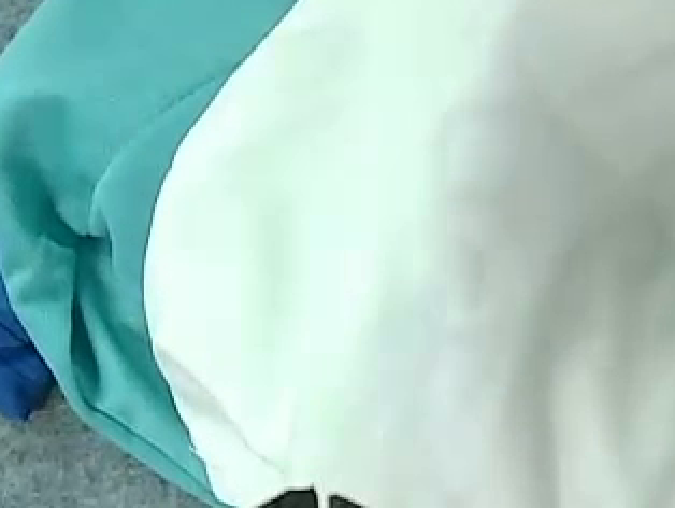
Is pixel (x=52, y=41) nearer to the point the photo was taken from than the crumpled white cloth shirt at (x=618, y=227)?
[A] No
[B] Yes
A

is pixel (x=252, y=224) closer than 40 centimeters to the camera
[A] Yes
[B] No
A

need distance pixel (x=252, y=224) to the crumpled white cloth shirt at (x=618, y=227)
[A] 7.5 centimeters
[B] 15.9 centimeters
A

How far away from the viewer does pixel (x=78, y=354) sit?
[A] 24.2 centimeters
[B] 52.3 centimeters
A

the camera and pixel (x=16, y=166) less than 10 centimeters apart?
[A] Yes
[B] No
B

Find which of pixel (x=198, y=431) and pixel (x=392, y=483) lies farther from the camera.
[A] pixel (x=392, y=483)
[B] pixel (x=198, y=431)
B

